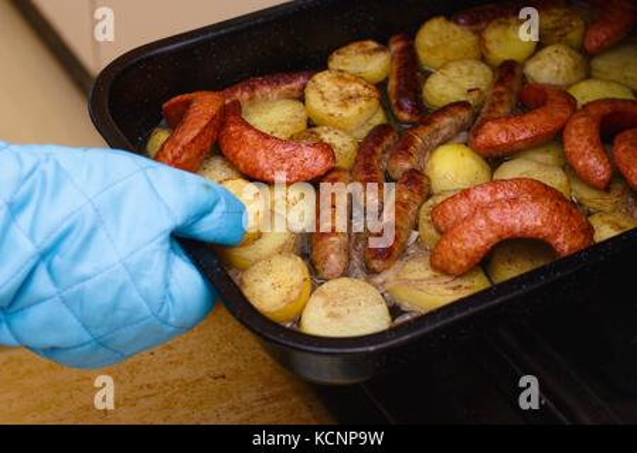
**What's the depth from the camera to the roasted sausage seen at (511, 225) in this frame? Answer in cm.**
The depth is 81.4cm.

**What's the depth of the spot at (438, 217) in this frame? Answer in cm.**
The depth is 85.3cm.

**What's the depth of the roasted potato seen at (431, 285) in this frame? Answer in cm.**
The depth is 83.4cm.

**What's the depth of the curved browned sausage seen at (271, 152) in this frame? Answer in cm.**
The depth is 88.3cm.

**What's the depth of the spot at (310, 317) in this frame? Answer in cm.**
The depth is 83.2cm.

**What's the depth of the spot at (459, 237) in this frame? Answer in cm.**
The depth is 82.0cm.

